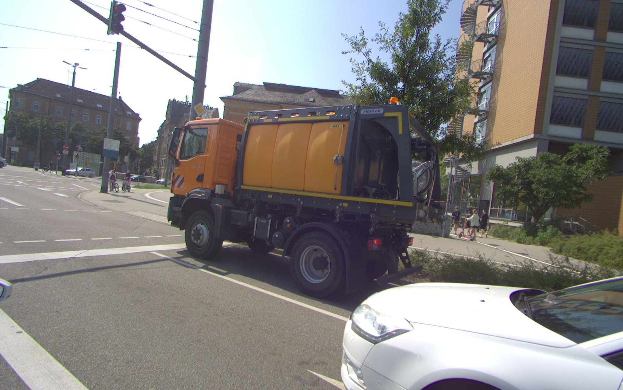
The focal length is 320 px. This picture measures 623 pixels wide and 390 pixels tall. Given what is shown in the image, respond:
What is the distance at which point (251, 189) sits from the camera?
20.2 feet

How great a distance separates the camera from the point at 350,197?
16.3 ft

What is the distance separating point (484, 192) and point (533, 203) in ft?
30.0

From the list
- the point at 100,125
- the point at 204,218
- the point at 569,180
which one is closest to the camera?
the point at 204,218

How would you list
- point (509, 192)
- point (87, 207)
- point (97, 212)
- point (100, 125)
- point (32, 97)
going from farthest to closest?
point (100, 125), point (32, 97), point (509, 192), point (87, 207), point (97, 212)

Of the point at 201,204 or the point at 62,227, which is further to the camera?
the point at 62,227

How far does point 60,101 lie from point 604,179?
96236 mm

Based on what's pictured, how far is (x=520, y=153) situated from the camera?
1034 inches

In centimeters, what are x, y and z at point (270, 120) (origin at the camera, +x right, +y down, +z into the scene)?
(-81, -152, 605)

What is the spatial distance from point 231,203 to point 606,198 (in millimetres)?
26753

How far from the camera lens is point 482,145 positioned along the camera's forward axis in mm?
6822

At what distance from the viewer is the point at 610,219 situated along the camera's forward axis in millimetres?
21656

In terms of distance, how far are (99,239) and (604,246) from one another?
19611mm

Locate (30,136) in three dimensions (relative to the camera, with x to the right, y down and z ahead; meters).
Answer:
(-56.38, -12.87, 63.94)

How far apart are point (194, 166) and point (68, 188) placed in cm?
2195

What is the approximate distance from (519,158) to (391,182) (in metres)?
20.5

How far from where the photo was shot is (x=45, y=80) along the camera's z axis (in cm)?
7505

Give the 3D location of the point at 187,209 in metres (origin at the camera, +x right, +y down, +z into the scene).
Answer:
(-2.88, 0.13, 7.36)

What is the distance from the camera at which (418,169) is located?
16.7ft

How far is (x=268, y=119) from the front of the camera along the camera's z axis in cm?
607

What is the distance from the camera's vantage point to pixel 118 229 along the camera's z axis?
928cm

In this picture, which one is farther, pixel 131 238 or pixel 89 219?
pixel 89 219

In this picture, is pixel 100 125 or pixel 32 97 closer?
pixel 32 97
